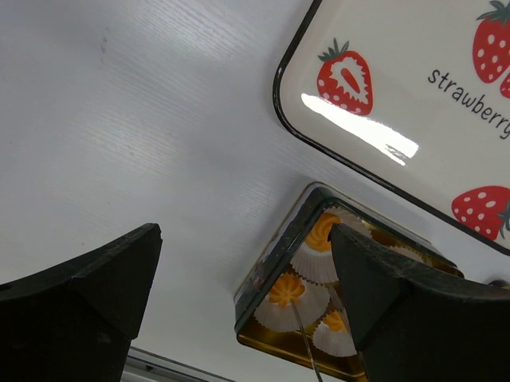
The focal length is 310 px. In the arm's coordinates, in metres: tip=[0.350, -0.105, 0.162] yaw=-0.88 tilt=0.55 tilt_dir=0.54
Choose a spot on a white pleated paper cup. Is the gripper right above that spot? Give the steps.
White pleated paper cup: pixel (337, 344)
Going straight down, the gripper lands at: (236, 158)
Error right in the picture ≈ 0.110 m
Error up in the picture ≈ -0.221 m
Picture right, in the arm's axes = (cos(yaw), sin(yaw)) = (cos(-0.88), sin(-0.88)) = (0.637, -0.771)
Picture up, in the arm's axes = (-sin(yaw), cos(yaw)) = (0.771, 0.637)
Move = error right * picture right + error up * picture up = 0.110 * (0.637, -0.771) + (-0.221) * (0.771, 0.637) = (-0.100, -0.226) m
New position = tip + move = (0.350, -0.105) + (-0.100, -0.226) = (0.250, -0.331) m
Length of the move = sqrt((-0.100)^2 + (-0.226)^2) = 0.247 m
Lined up (within 0.02 m)? 0.247 >= 0.02, so no
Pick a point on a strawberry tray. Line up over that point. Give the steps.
Strawberry tray: pixel (394, 87)
Going straight down, the gripper lands at: (236, 158)
Error right in the picture ≈ 0.141 m
Error up in the picture ≈ 0.062 m
Picture right, in the arm's axes = (cos(yaw), sin(yaw)) = (cos(-0.88), sin(-0.88)) = (0.637, -0.771)
Picture up, in the arm's axes = (-sin(yaw), cos(yaw)) = (0.771, 0.637)
Move = error right * picture right + error up * picture up = 0.141 * (0.637, -0.771) + 0.062 * (0.771, 0.637) = (0.138, -0.069) m
New position = tip + move = (0.350, -0.105) + (0.138, -0.069) = (0.488, -0.174) m
Length of the move = sqrt(0.138^2 + (-0.069)^2) = 0.154 m
Lined up before the move (within 0.02 m)? 0.154 >= 0.02, so no
